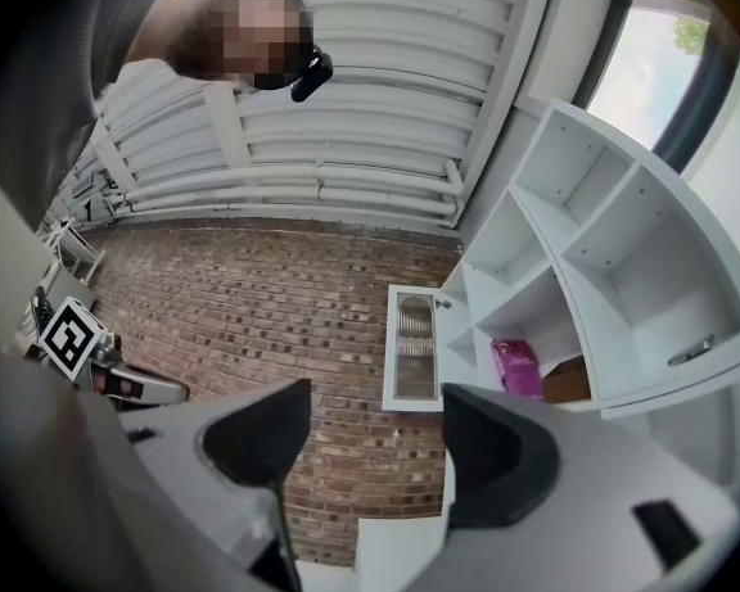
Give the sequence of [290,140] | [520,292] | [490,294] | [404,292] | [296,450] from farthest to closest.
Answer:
[290,140] > [404,292] > [490,294] > [520,292] > [296,450]

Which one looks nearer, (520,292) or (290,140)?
(520,292)

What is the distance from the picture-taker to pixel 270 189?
122.4 cm

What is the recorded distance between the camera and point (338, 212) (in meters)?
1.46

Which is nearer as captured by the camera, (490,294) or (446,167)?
(490,294)

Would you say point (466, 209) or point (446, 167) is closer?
point (446, 167)

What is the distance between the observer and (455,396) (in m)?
0.07

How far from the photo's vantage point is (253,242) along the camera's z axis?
4.412 feet

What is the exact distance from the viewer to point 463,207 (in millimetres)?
1216

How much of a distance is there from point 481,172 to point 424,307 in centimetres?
113.7

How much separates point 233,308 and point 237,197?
2.878 ft

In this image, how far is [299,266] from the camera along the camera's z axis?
1.26m

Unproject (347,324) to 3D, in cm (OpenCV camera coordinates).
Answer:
(-12.8, 16.0, 109.2)

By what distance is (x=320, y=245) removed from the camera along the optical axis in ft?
4.46

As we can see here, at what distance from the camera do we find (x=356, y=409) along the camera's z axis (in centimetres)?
88.5

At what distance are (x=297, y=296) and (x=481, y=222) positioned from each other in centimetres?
134.4

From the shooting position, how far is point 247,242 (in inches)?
52.71

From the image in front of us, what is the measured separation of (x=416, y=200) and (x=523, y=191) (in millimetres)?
852

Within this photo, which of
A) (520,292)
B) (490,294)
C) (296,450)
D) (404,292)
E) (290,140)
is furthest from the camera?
(290,140)

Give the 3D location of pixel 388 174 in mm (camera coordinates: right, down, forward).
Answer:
(112, -764, 1092)

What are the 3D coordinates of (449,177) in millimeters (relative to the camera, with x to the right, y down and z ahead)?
(561, -848, 1200)

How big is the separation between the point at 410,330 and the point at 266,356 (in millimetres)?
777

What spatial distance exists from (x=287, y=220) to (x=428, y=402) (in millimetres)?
1598
